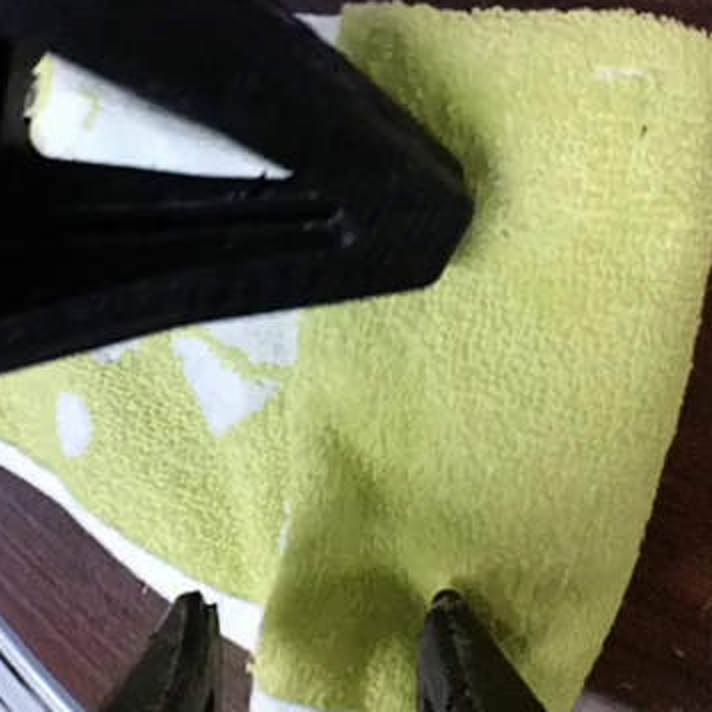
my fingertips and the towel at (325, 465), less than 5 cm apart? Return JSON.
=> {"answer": true}
